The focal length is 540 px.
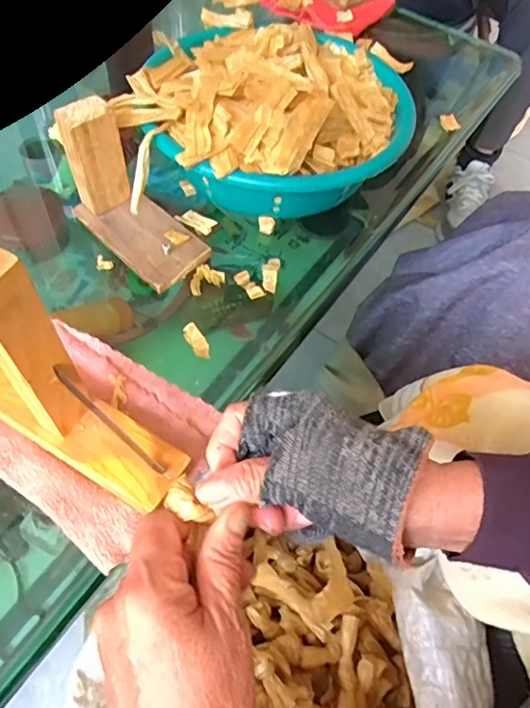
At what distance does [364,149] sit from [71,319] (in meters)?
0.448

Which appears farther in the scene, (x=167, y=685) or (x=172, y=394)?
(x=172, y=394)

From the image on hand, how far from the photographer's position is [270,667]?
42.9 centimetres

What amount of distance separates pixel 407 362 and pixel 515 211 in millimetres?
287

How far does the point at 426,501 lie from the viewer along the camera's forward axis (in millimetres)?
258

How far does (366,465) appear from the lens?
0.845 feet

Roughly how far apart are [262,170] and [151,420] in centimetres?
22.5

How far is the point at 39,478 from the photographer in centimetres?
36.9

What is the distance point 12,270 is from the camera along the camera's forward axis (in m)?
0.255

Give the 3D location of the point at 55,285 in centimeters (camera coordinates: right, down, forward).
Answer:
(-32.2, -10.6, 83.0)

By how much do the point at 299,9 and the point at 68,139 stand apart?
0.528 metres

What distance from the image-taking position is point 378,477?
25.5 cm

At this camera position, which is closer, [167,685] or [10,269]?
[167,685]

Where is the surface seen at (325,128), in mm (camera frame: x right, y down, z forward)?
(54, -203, 488)

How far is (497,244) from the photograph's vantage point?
28.29 inches

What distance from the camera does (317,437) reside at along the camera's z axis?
0.884 feet

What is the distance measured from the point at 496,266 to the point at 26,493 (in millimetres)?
584

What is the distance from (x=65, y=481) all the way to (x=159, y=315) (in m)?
0.441

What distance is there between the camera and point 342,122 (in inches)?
19.76

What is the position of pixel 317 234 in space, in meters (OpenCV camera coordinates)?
(0.094, -0.213, 0.969)

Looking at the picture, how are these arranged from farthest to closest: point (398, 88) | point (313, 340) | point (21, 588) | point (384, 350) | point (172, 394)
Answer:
1. point (313, 340)
2. point (384, 350)
3. point (21, 588)
4. point (398, 88)
5. point (172, 394)

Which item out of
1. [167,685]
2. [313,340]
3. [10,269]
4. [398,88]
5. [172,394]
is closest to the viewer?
[167,685]

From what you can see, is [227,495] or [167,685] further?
[227,495]
